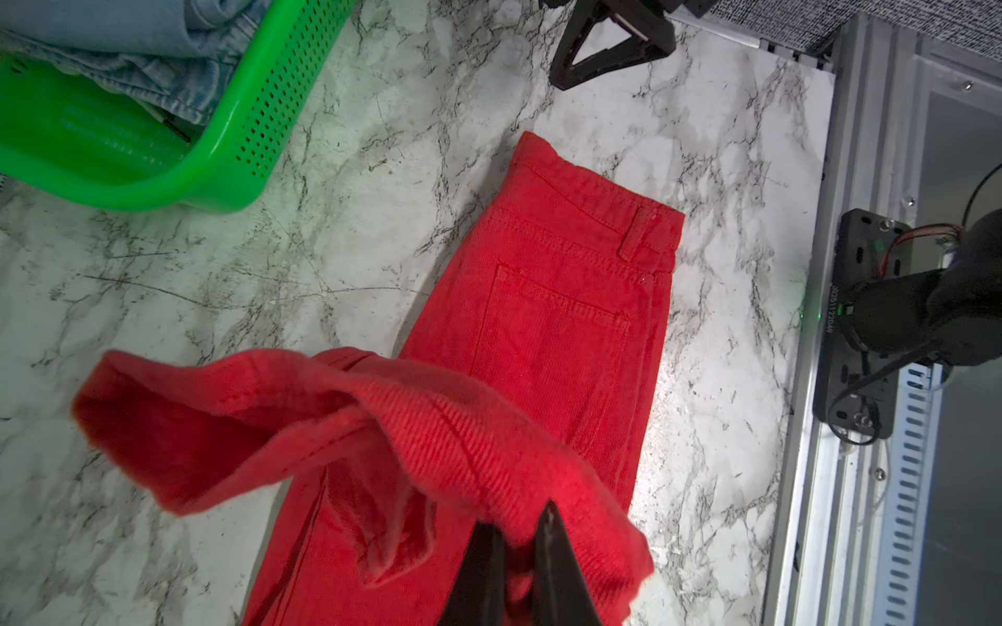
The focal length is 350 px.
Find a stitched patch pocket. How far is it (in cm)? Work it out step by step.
Position in the image: (548, 357)
Endpoints: (480, 333), (611, 388)
Size in the image = √((611 - 480)² + (388 - 333)²) = 142 px
Actual size ≈ 11.6 cm
Distance = focal length × actual size / size in the image = 350 × 11.6 / 142 = 28.6 cm
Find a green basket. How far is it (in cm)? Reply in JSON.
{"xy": [109, 142], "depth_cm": 28.9}
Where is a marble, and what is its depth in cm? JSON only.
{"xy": [311, 272], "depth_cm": 29.2}
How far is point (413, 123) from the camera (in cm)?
31.5
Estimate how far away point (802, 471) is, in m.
0.318
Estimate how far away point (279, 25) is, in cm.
23.0
